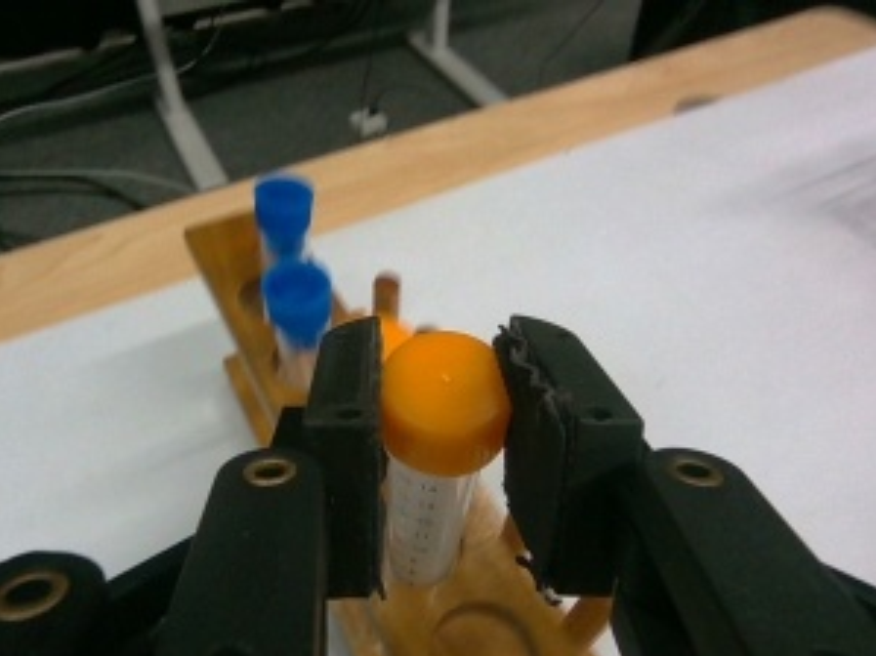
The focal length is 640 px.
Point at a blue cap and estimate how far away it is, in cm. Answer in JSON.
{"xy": [294, 282], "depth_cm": 15.3}
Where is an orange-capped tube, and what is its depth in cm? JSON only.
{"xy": [440, 393], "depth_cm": 9.4}
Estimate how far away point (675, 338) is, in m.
0.302
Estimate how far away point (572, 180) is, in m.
0.385
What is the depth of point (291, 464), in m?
0.072
